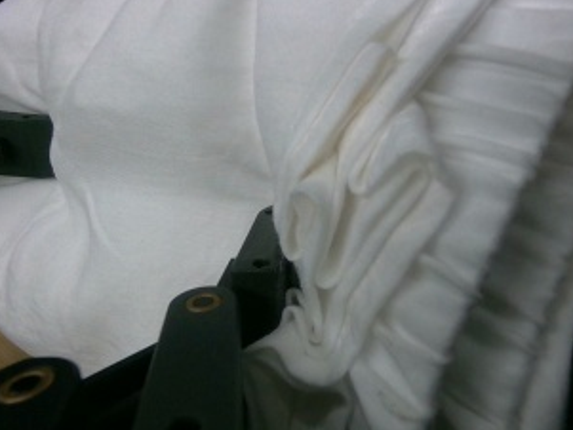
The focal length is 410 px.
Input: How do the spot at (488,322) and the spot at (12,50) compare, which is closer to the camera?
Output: the spot at (488,322)
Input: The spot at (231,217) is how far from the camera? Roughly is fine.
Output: 12 centimetres
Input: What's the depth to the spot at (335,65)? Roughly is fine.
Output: 6 centimetres
